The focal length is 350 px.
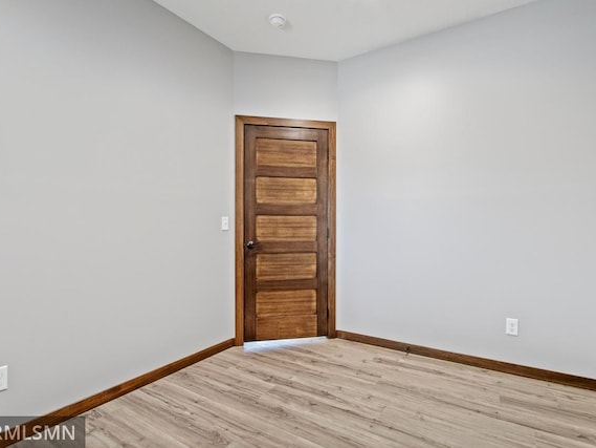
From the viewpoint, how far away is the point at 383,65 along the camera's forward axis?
10.2ft

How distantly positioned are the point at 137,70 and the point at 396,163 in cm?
214

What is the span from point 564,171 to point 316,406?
2264 mm

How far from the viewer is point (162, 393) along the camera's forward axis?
2306mm

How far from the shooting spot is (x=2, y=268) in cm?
175

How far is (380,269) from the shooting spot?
10.3ft

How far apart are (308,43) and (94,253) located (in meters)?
2.36

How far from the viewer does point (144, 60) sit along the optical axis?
2.43 meters

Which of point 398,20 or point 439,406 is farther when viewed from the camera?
point 398,20

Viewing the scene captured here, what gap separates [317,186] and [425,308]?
57.5 inches

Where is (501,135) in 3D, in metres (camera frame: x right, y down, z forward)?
(1.52, -0.66, 2.56)

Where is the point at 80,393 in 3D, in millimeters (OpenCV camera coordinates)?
(-1298, 1011, 2079)

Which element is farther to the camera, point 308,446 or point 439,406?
point 439,406

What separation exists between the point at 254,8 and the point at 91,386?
2752 mm

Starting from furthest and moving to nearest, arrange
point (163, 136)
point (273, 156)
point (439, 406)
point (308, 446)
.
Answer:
1. point (273, 156)
2. point (163, 136)
3. point (439, 406)
4. point (308, 446)

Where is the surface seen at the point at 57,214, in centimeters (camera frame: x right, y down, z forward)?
(-136, -5, 197)

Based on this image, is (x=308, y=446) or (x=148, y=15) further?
(x=148, y=15)

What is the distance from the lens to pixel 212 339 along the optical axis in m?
3.00

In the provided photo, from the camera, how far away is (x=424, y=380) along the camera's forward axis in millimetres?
2454

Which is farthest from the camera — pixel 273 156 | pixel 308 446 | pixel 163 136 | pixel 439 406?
pixel 273 156

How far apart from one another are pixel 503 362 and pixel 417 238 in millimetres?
1111

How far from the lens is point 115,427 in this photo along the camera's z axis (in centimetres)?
192

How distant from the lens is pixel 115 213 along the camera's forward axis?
7.45ft
